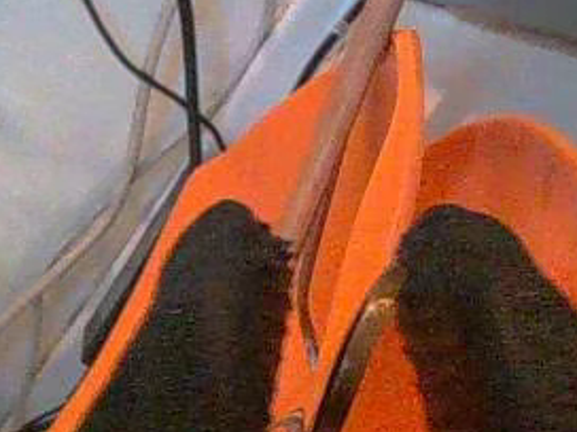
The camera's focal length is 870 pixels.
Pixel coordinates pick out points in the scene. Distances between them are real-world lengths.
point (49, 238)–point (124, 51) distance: 129 millimetres
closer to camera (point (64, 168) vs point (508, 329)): Point (508, 329)
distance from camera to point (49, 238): 541 millimetres
